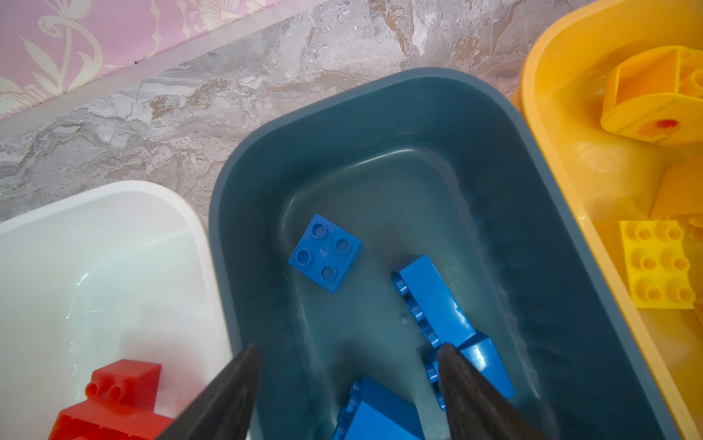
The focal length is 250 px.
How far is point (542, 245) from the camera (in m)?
0.12
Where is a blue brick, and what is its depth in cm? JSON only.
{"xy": [445, 326], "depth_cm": 13.6}
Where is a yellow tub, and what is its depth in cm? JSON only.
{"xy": [609, 168], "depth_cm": 17.3}
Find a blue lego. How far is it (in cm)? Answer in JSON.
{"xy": [326, 251], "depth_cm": 13.9}
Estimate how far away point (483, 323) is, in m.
0.16
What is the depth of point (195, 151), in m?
0.20
